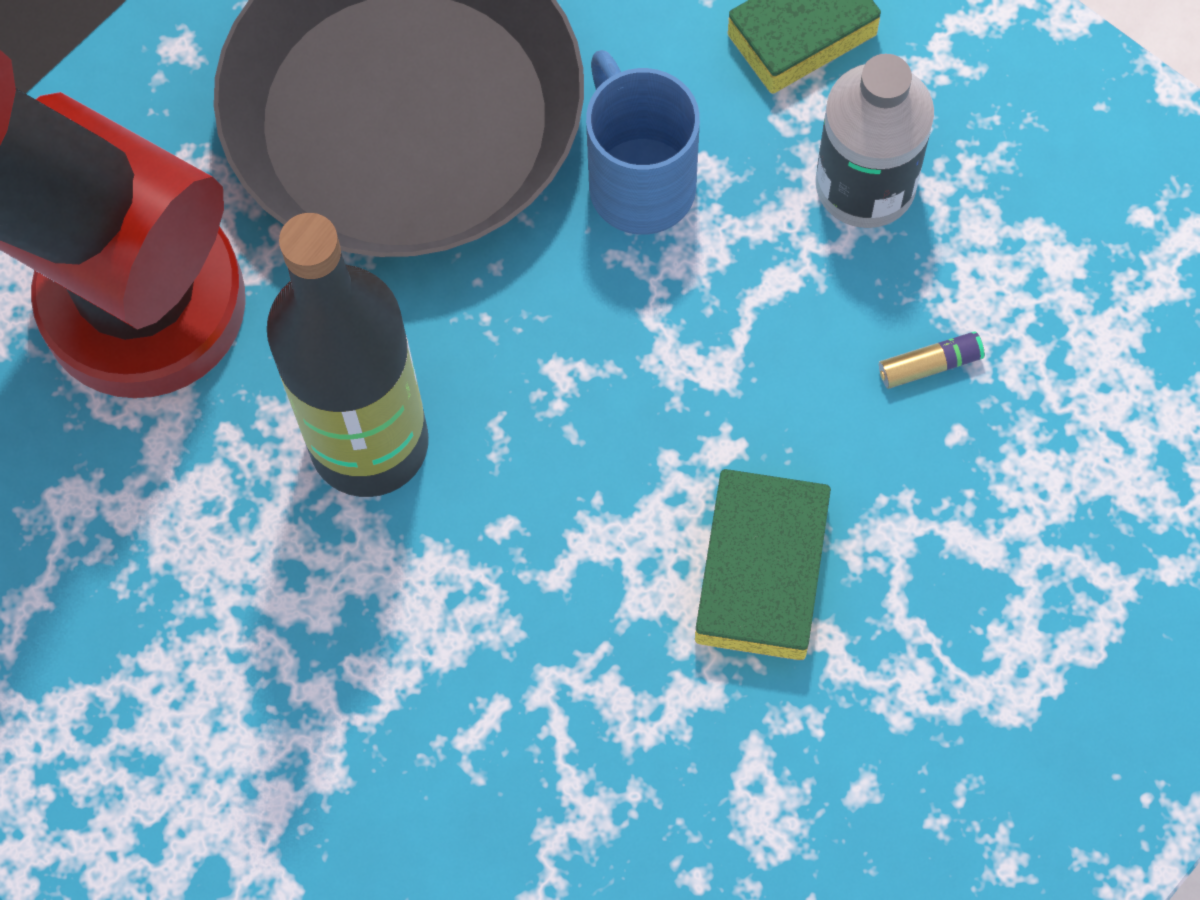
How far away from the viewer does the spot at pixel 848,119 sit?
1.49 m.
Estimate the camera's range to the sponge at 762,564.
1.48 m.
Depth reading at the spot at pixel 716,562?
1.48 m.
